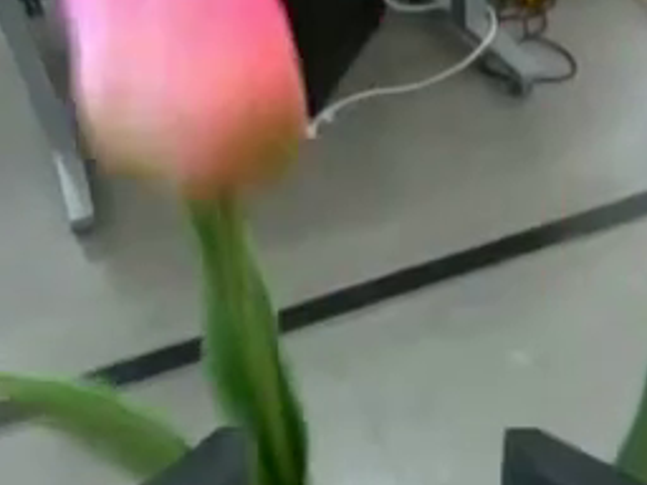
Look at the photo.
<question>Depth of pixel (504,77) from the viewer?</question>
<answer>2.28 m</answer>
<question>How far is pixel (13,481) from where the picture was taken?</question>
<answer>1.47 m</answer>
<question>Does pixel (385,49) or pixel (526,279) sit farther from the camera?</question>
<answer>Pixel (385,49)</answer>
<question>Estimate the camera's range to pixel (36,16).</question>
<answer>3.04 m</answer>
